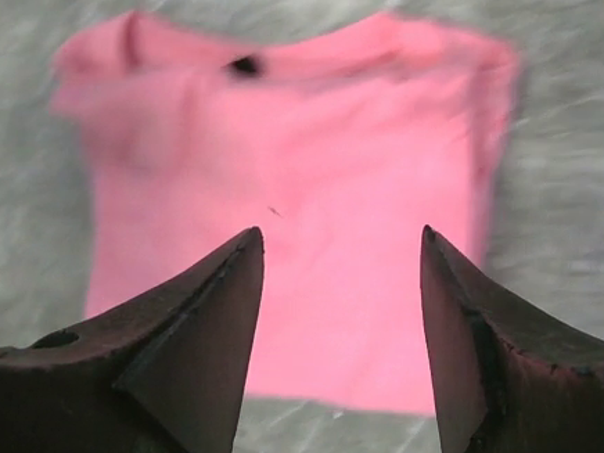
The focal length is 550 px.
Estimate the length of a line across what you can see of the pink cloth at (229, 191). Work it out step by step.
Actual size ~ 21.6 cm
Opposite edges: (90, 172), (487, 227)
Apparent size = sqrt((487 - 90)**2 + (227 - 172)**2) = 401 px
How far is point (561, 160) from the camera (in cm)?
26.5
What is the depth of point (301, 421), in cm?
33.7
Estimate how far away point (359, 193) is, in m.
0.281
